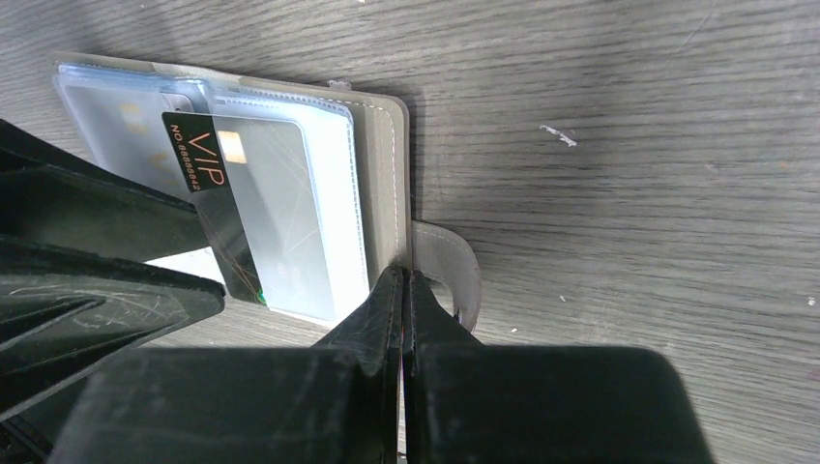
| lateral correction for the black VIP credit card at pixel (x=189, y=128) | left |
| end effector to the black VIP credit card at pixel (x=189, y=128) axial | 0.04 meters |
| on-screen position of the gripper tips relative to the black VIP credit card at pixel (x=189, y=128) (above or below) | below |
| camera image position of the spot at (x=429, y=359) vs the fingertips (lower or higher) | lower |
